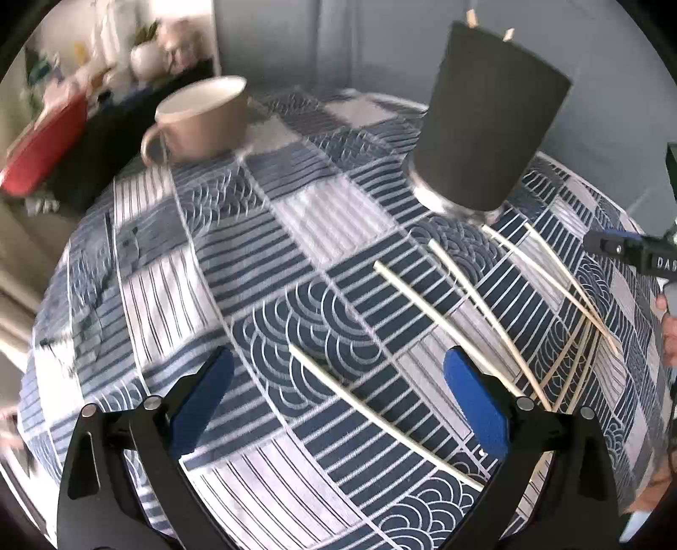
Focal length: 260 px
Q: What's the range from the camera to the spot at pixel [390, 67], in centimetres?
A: Estimated at 29.0 cm.
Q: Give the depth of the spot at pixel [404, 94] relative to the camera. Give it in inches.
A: 12.9 in or so.
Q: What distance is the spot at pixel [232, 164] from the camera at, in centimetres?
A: The camera is 22.9 cm from the spot at pixel [232, 164].
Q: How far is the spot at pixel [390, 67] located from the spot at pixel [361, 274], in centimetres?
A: It comes to 33.4 cm.
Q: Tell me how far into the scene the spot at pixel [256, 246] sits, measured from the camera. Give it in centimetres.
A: Depth: 18.3 cm.
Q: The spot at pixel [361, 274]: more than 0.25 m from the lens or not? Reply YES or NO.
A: NO.
